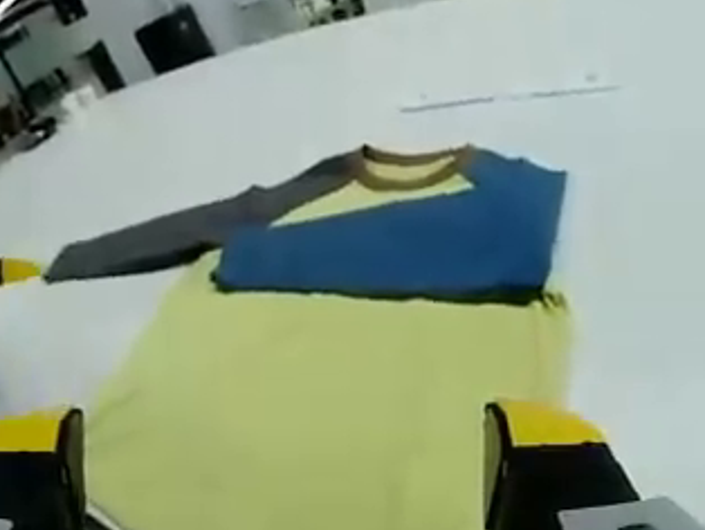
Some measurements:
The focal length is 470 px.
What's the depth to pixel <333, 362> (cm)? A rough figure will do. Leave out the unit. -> 33
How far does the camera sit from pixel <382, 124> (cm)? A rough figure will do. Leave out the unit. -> 60
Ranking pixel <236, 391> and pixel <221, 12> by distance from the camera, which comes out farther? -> pixel <221, 12>
